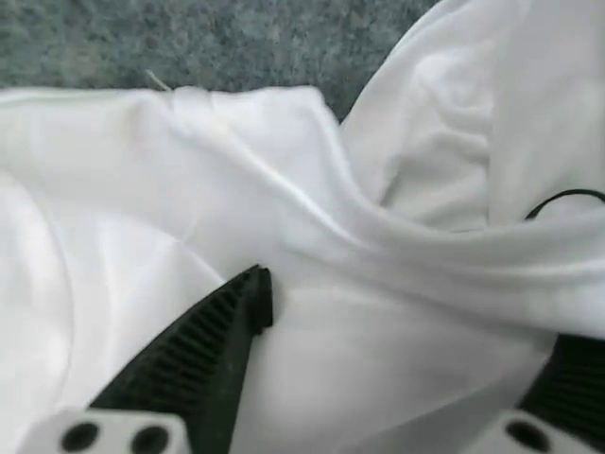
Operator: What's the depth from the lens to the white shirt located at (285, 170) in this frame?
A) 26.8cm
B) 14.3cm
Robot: B) 14.3cm
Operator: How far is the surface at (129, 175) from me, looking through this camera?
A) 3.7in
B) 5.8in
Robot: B) 5.8in
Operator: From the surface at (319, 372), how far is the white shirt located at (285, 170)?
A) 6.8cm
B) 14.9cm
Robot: A) 6.8cm
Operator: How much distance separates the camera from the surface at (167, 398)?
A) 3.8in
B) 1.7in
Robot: A) 3.8in
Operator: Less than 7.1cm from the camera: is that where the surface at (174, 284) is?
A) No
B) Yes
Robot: A) No
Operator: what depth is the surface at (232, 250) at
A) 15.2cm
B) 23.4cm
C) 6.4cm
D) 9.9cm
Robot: A) 15.2cm
